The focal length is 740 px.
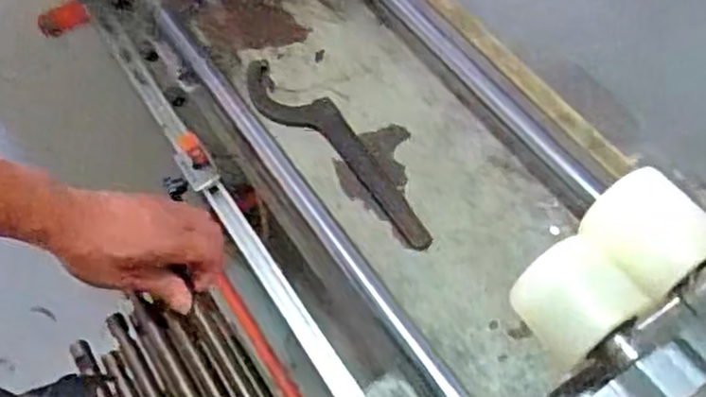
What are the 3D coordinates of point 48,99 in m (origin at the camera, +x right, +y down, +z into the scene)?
(-0.443, -0.144, 1.081)

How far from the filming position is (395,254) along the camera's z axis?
78.0 cm

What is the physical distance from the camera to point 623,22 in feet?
5.861

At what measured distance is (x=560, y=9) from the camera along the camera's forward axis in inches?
71.09

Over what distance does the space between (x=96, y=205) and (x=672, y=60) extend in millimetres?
1599

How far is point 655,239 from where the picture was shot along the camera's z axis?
45.3 centimetres

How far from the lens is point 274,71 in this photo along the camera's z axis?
915 millimetres

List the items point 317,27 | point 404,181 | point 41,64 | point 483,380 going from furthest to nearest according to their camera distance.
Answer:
point 41,64, point 317,27, point 404,181, point 483,380

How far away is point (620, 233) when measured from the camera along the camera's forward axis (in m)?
0.459

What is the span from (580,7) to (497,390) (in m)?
1.360

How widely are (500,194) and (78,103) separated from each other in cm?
64.5

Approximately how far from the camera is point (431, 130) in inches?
32.96

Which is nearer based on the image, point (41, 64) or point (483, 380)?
point (483, 380)

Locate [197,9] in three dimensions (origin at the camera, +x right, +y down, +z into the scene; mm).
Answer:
(-201, -244, 959)

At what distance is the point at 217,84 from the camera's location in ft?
2.807

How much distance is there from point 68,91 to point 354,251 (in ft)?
1.919

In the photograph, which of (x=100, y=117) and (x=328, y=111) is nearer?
(x=328, y=111)

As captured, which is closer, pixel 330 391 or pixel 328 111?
pixel 330 391

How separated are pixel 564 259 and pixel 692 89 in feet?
5.082

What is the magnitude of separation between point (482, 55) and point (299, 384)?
0.428m

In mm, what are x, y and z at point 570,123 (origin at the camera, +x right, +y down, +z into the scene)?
(235, -81, 803)

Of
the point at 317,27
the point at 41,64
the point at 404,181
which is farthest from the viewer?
the point at 41,64

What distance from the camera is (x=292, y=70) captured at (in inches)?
35.94
